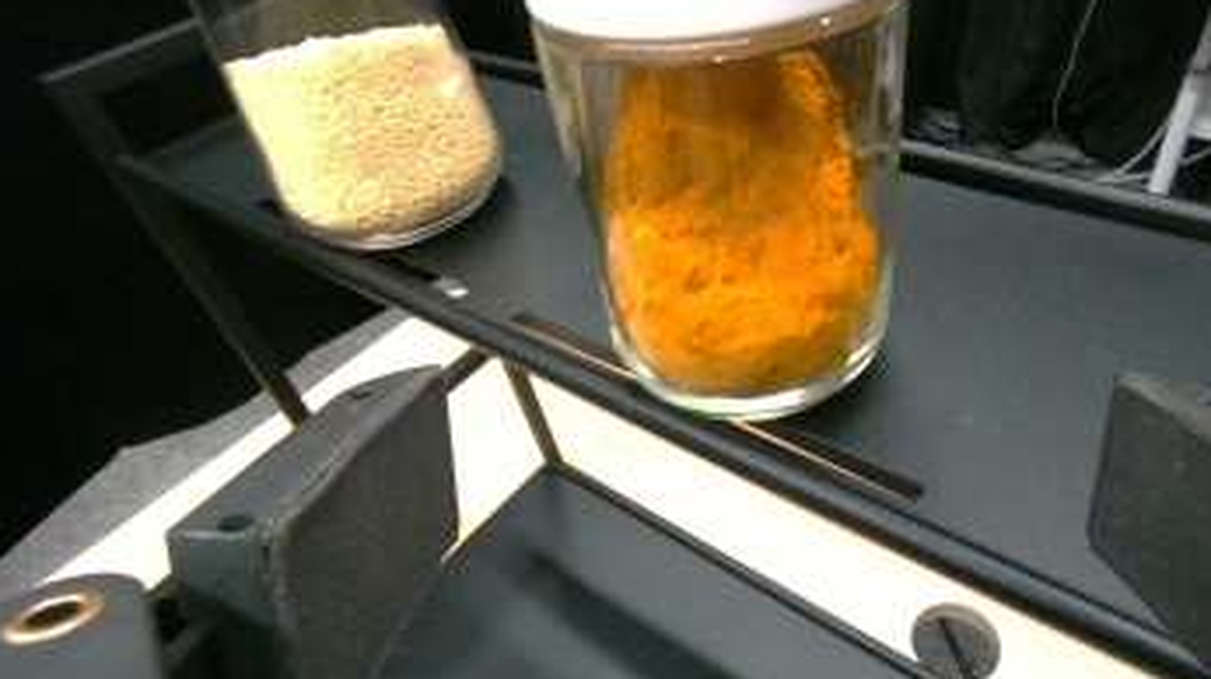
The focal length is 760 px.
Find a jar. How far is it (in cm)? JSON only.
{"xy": [327, 33], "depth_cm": 17.4}
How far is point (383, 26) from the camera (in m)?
0.180
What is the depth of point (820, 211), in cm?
12.0
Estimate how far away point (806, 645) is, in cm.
40.2
